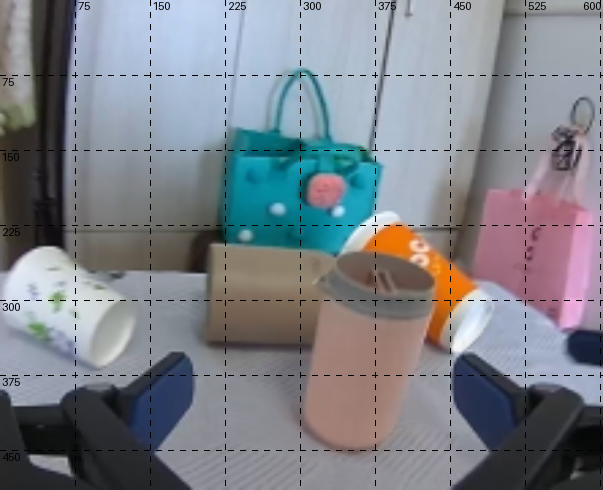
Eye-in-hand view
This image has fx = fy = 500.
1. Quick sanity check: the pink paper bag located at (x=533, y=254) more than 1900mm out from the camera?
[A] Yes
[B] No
[B] No
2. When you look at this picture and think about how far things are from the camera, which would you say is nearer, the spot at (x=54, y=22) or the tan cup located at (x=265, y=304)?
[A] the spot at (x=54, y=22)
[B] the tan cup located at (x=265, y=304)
[B] the tan cup located at (x=265, y=304)
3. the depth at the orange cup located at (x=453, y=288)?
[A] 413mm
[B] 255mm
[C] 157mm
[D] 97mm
[A] 413mm
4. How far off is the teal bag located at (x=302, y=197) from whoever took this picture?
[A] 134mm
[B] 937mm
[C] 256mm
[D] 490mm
[B] 937mm
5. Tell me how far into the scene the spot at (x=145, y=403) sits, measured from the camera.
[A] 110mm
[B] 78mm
[A] 110mm
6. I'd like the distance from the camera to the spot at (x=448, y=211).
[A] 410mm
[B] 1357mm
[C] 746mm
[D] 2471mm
[B] 1357mm
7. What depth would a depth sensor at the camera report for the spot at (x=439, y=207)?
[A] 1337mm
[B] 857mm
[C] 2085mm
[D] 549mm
[A] 1337mm
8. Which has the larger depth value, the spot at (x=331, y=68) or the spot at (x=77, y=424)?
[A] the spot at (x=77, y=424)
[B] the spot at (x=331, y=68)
[B] the spot at (x=331, y=68)
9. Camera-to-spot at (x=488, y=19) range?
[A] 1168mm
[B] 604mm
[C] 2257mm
[A] 1168mm
